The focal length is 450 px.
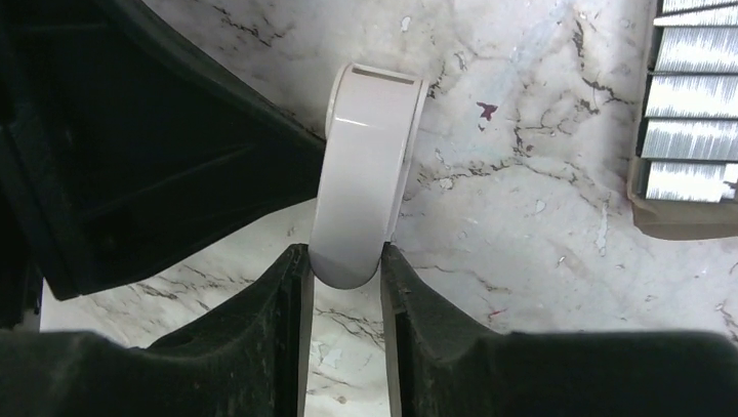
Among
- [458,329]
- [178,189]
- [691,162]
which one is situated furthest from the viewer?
[691,162]

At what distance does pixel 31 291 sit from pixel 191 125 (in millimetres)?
50

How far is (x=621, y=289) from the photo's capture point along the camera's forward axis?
0.529 feet

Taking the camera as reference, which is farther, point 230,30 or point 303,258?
point 230,30

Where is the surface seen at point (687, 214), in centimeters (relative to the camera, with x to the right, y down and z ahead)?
(9.9, 0.2, 13.8)

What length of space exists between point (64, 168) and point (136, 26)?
1.28 inches

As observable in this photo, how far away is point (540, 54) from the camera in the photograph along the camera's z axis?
137 millimetres

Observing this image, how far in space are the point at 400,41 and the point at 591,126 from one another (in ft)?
0.22

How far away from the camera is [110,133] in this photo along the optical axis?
97 millimetres

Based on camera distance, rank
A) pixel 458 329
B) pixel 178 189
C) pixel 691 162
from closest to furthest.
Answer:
pixel 458 329 < pixel 178 189 < pixel 691 162

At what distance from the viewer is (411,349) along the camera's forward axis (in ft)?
0.21

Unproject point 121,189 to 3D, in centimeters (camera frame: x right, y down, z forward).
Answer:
(-5.8, -0.5, 10.3)

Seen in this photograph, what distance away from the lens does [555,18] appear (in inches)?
5.23

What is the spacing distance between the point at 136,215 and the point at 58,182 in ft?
0.08

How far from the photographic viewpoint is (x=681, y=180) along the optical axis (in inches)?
5.36

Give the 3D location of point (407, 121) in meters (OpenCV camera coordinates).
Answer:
(0.010, -0.024, 0.121)

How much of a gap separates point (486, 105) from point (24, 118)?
122 millimetres

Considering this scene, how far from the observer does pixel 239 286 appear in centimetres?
18.9

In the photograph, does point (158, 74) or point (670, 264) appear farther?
point (670, 264)

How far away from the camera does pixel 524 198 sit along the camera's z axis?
0.508ft

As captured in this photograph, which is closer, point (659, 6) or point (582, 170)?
point (659, 6)

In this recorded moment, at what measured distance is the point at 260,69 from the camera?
0.503 feet
